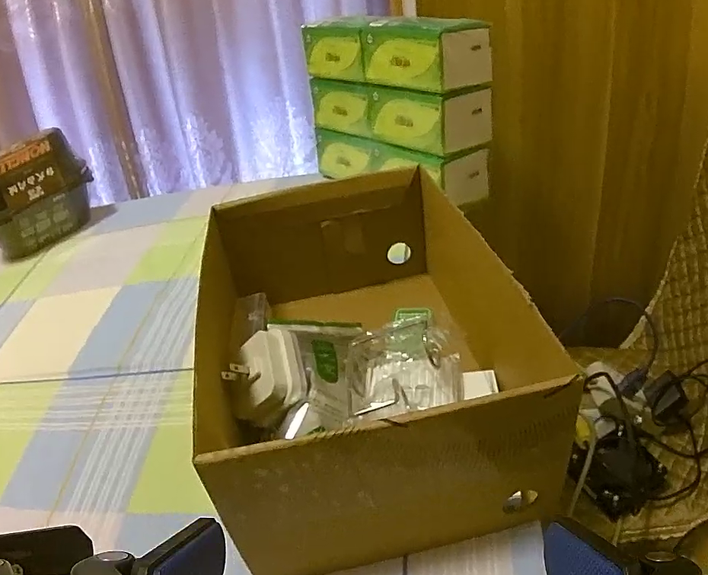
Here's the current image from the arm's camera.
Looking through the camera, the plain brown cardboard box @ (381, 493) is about 12.0in away.
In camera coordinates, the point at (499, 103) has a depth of 33.4in.
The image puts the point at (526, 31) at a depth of 30.7in.
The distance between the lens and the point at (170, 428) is 19.1in.
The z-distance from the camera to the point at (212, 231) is 20.6in.
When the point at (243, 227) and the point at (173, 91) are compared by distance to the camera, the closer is the point at (243, 227).
